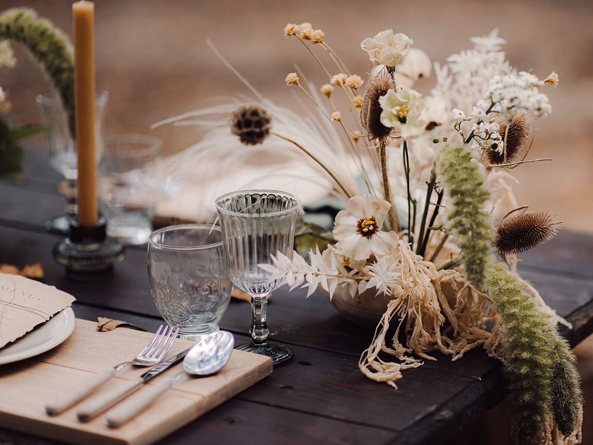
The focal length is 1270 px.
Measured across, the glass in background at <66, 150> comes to 7 cm.
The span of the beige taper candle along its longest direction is 24 cm.
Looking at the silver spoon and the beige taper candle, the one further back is the beige taper candle.
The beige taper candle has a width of 2 cm.
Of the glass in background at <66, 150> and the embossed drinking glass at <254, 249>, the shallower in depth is the embossed drinking glass.
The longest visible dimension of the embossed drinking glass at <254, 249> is 15 cm.
